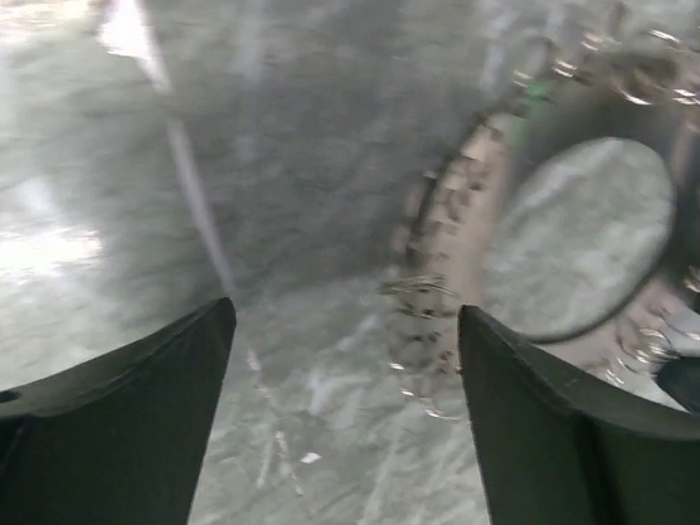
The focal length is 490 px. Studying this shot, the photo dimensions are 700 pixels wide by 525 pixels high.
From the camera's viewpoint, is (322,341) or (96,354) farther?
(322,341)

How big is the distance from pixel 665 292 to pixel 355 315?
146 mm

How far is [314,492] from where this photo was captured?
210mm

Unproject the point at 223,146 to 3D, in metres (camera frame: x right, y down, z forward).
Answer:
(-0.034, -0.031, 0.133)

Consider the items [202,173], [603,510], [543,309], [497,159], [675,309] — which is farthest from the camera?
[675,309]

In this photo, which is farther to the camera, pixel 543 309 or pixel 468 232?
pixel 543 309

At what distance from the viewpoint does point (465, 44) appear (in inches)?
5.42

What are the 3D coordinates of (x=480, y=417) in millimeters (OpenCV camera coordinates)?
(32, 38, 120)

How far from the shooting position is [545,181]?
0.168m

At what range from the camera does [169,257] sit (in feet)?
0.470

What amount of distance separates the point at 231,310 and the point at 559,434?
105 mm

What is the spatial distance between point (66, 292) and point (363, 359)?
9.9 centimetres

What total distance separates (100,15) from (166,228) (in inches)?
2.14

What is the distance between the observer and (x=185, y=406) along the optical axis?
0.113 metres

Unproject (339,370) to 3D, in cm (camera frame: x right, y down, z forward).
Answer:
(-0.4, 4.0, 18.2)

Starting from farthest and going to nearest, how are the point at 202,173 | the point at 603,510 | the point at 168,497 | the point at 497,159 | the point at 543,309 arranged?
the point at 543,309
the point at 497,159
the point at 202,173
the point at 168,497
the point at 603,510

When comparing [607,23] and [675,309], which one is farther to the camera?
[675,309]

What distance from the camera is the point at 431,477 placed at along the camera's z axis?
9.02 inches

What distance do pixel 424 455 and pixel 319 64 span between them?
0.170 m

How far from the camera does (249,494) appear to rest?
0.654 feet

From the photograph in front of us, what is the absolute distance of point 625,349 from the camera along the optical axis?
0.226 m

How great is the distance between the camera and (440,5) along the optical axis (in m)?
0.131

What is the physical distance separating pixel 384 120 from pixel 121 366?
0.308ft
